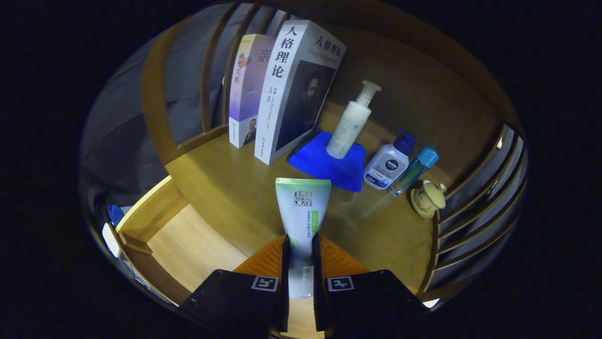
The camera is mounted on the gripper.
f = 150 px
1. the depth at the spot at (272, 96)?
Roughly 170 millimeters.
2. Check: the white pump bottle near (350, 127) nearer than 400 millimeters to camera?
Yes.
3. How far back from the lens is the blue pump near (390, 162)?
Roughly 228 millimeters.
4. How much distance separates the camera from the wooden countertop near (225, 188)?
Roughly 209 millimeters.
5. Depth estimate for the blue cloth near (328, 164), please.
Roughly 264 millimeters.
6. Determine the distance from the wooden countertop near (225, 188) to the blue pump near (390, 162).
Roughly 264 millimeters.
7. What's the camera depth reading for the small lidded ceramic jar near (427, 197)?
Roughly 230 millimeters.
